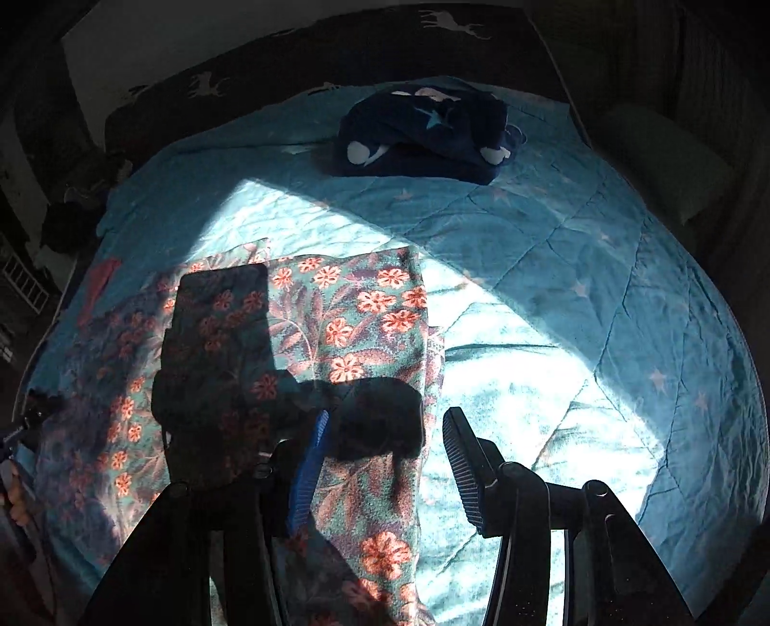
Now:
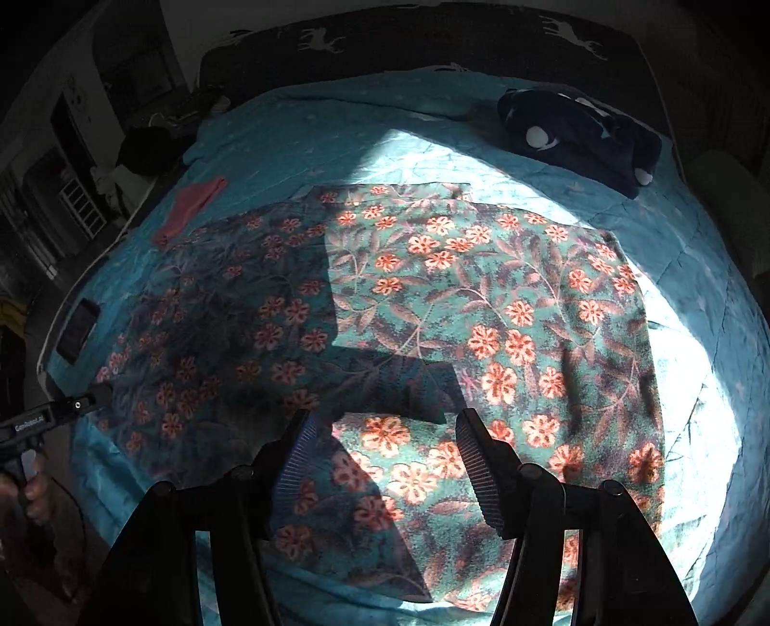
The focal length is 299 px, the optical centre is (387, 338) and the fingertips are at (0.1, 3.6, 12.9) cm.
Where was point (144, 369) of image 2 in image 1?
[61, 460]
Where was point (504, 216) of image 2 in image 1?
[279, 272]
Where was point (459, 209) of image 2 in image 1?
[243, 276]
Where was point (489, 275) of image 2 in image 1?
[247, 350]
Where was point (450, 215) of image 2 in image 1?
[233, 286]
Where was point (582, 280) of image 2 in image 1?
[340, 332]
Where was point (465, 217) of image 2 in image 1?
[245, 284]
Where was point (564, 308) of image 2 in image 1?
[318, 370]
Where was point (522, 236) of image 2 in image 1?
[292, 291]
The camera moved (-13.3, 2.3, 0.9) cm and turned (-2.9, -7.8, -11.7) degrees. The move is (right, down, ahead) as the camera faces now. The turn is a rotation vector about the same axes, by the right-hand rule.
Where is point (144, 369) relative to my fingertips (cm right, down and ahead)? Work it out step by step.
Match in image 1: (61, 460)
Lens distortion: too large to triangulate
Depth ~ 17.6 cm
Right of the camera ~ -19.0 cm
Down from the camera ~ 2.4 cm
Offset = (right, down, depth) - fingertips = (-19.0, 2.4, 17.6) - (0.1, 3.6, 12.9) = (-19.1, -1.2, 4.7) cm
Would the fingertips close on that exact spot? no
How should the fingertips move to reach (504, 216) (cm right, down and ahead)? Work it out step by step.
Match in image 1: (279, 272)
Lens distortion: too large to triangulate
Depth ~ 21.0 cm
Right of the camera ~ 9.3 cm
Down from the camera ~ -9.7 cm
Offset = (right, down, depth) - fingertips = (9.3, -9.7, 21.0) - (0.1, 3.6, 12.9) = (9.2, -13.3, 8.1) cm
Would the fingertips close on that exact spot? no
